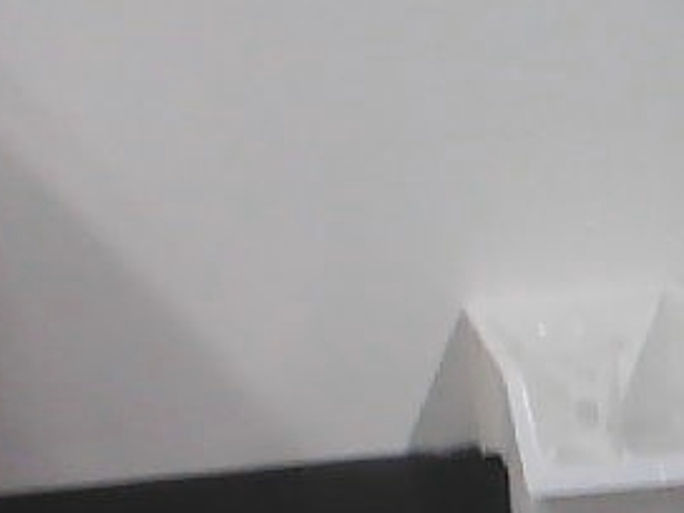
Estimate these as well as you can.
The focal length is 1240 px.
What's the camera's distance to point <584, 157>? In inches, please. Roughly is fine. 36 inches.
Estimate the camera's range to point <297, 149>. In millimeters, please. 897 millimeters.
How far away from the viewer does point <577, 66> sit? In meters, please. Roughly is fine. 0.90 meters.
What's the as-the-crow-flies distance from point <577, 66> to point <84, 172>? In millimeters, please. 355 millimeters.
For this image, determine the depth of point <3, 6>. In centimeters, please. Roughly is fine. 87 centimeters.
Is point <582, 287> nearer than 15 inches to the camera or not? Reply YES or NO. NO.
